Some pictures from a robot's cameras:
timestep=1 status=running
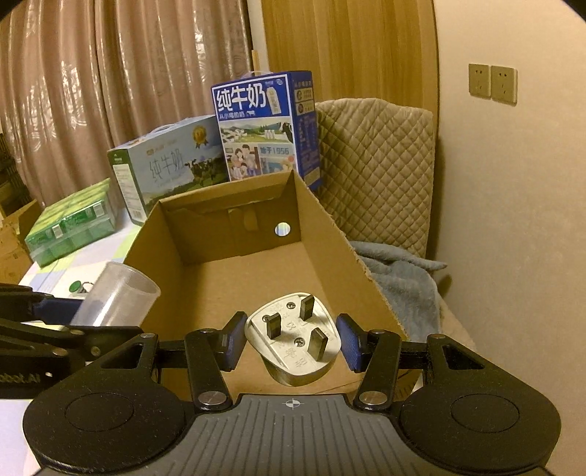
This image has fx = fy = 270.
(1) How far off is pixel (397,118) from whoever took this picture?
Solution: 24.5 inches.
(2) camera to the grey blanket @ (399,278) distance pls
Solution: 26.8 inches.
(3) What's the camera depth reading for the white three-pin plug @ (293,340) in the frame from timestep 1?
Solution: 4.9 inches.
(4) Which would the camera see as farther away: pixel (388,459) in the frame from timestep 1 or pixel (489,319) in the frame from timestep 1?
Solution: Pixel (489,319) in the frame from timestep 1.
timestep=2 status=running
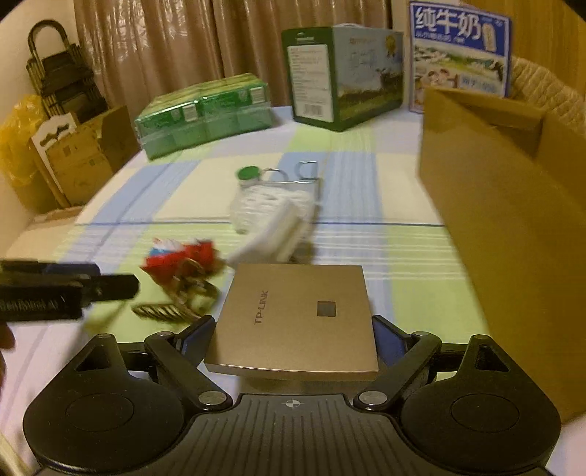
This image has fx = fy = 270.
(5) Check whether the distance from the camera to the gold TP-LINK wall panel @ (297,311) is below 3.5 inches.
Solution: No.
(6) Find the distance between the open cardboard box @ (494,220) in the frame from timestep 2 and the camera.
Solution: 6.3 inches.
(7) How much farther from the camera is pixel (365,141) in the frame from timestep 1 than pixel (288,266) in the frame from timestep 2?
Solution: 19.2 inches.
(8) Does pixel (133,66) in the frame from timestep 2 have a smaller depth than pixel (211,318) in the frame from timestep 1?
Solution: No.
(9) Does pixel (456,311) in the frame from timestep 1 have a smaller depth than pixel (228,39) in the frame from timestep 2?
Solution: Yes.
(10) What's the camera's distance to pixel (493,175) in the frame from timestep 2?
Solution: 6.0 inches.
